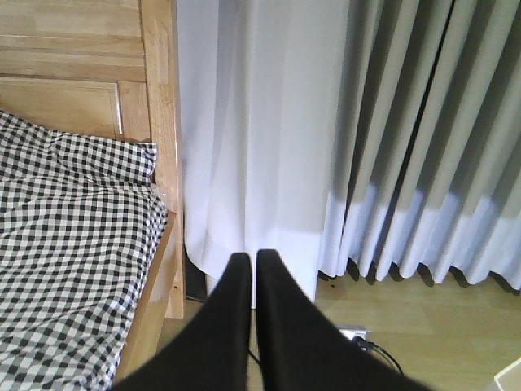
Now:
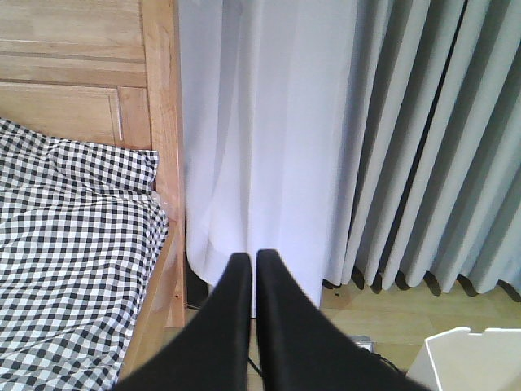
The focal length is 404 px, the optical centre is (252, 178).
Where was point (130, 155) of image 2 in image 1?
[130, 147]
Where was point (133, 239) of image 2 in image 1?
[134, 228]
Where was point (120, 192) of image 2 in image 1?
[121, 184]
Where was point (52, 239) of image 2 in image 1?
[56, 228]
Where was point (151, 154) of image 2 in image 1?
[151, 147]
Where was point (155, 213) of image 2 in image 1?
[155, 203]
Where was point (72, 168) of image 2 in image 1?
[74, 160]
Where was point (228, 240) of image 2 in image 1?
[226, 232]
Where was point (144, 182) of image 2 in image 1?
[144, 174]
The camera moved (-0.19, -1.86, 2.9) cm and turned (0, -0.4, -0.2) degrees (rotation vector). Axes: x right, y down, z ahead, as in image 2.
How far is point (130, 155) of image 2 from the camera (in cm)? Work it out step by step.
Same point in image 1: (130, 147)
Lens distortion: small
Corrected for the turn = (130, 147) rotated by (0, 0.4, 0.2) degrees = (133, 147)
Shift in y = 147 - 155 = -8 px, too small to triangulate
Estimated depth ≈ 93.7 cm
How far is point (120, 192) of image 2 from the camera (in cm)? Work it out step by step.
Same point in image 1: (121, 184)
Lens distortion: small
Corrected for the turn = (121, 184) rotated by (0, 0.4, 0.2) degrees = (124, 184)
Shift in y = 184 - 192 = -8 px, too small to triangulate
Estimated depth ≈ 90.8 cm
